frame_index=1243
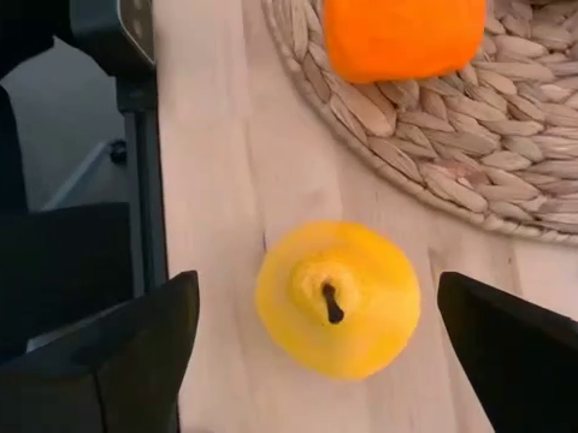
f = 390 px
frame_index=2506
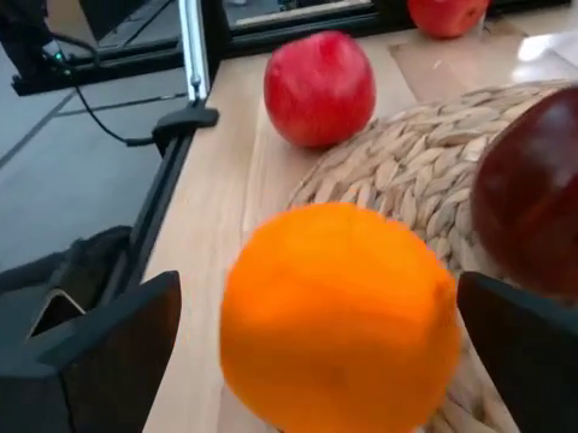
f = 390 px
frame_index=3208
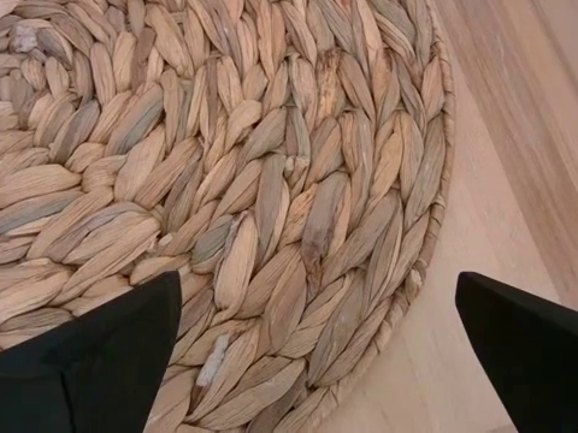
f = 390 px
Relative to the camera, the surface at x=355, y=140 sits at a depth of 15.5 centimeters.
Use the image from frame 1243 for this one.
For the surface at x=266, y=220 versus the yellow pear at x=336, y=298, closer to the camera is the yellow pear at x=336, y=298.
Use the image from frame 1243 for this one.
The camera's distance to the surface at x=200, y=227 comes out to 22.4 centimeters.
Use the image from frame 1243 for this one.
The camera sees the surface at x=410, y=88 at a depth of 22.6 centimeters.
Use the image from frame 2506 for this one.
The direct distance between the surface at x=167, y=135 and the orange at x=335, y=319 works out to 31.2 centimeters.
